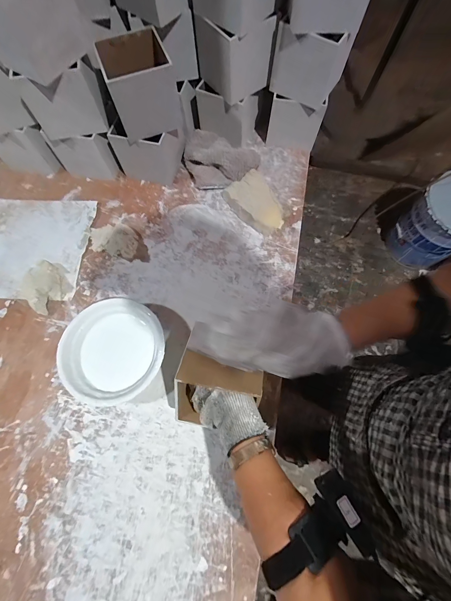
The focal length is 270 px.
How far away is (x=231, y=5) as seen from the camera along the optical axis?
425 millimetres

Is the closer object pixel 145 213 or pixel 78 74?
pixel 78 74

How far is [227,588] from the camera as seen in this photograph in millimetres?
388

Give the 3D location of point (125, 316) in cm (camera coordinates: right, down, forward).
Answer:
(-17.9, 2.9, 48.3)

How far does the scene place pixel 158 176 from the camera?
619 millimetres

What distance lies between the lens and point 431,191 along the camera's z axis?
1.016 metres

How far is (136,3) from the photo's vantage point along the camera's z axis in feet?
1.534

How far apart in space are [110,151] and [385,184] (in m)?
1.401

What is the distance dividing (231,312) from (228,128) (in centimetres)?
43.5

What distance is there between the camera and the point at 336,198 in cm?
146.0

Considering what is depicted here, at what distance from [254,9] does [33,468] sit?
2.715 ft

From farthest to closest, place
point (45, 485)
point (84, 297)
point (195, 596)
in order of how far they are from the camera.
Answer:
point (84, 297) → point (45, 485) → point (195, 596)

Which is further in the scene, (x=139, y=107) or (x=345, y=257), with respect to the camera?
(x=345, y=257)

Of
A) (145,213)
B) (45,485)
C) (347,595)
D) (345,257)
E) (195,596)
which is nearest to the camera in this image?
(347,595)

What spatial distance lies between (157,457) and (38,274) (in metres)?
0.397

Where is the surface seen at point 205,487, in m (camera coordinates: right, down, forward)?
(-0.032, 0.296, 0.427)

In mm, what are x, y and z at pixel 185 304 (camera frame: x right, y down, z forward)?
(-78, 8, 525)

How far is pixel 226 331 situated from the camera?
1.236ft

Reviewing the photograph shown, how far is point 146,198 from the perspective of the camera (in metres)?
0.614

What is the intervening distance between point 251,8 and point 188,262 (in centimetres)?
42.5

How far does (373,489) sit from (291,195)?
54.5 centimetres

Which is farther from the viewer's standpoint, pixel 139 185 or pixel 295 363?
pixel 139 185

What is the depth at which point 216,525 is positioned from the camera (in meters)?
0.412
